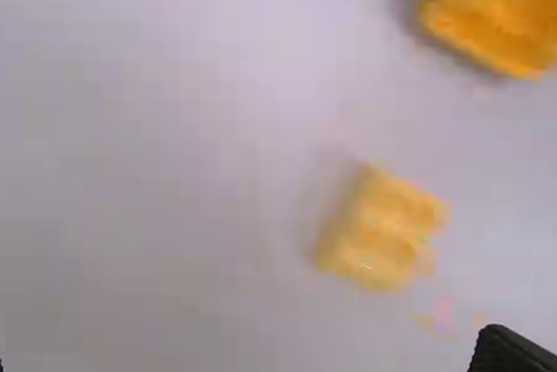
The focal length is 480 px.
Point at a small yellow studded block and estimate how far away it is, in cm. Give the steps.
Pixel: (374, 239)
Endpoints: (357, 281), (406, 183)
Apparent span = sqrt((406 - 357)^2 + (281 - 183)^2) = 110 px
True span: about 4.5 cm
Depth = focal length * true span / apparent span = 480 * 4.5 / 110 = 19.6 cm
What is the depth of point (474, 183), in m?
0.206
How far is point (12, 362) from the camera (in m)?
0.194
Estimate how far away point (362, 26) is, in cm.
18.6
